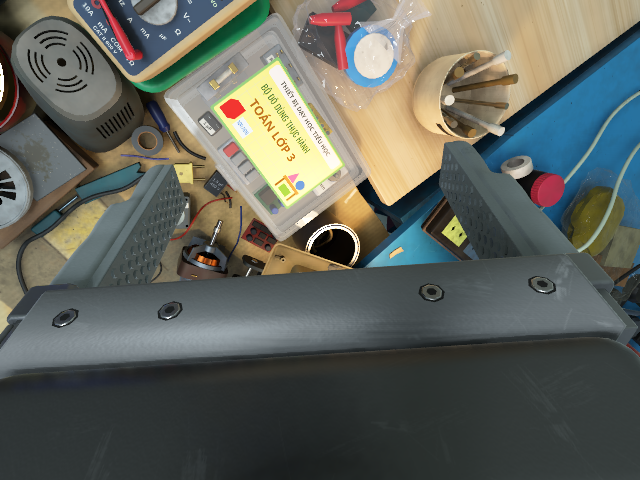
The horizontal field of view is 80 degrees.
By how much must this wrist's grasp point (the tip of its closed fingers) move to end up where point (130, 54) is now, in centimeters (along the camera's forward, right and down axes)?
(17.7, -16.5, -13.8)

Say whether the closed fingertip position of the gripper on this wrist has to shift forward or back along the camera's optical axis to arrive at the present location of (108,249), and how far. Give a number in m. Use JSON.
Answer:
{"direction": "back", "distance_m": 0.049}

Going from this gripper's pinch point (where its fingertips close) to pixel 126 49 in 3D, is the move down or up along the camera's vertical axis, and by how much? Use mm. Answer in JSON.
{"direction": "up", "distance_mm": 141}

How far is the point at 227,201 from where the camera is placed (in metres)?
0.59

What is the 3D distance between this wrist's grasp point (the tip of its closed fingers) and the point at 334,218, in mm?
433

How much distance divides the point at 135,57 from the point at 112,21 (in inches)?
1.21

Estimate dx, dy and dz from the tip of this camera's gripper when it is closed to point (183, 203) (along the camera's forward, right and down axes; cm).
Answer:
(0.1, -5.4, 1.2)

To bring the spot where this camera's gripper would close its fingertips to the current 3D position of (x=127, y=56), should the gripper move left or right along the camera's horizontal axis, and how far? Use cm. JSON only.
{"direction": "left", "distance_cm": 16.8}

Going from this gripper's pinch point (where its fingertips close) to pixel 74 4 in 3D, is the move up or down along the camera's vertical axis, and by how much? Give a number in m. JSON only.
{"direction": "up", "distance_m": 0.182}

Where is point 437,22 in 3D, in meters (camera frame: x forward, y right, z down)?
(0.523, 0.163, -0.301)

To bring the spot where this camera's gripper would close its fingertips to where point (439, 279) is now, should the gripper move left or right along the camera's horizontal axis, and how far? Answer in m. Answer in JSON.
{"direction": "right", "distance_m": 0.028}

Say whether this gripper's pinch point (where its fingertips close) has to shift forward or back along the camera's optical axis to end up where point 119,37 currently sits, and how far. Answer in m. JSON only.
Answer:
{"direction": "forward", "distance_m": 0.170}

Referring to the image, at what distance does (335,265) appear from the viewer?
555mm

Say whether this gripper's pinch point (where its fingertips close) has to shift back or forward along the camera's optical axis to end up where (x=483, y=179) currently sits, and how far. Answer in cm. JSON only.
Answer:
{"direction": "back", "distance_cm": 3.5}

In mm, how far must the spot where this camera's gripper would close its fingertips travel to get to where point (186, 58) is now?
336

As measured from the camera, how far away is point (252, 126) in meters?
0.46

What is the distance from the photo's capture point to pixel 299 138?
1.587 feet

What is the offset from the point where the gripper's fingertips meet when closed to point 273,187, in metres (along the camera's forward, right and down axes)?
(0.334, -0.057, -0.041)
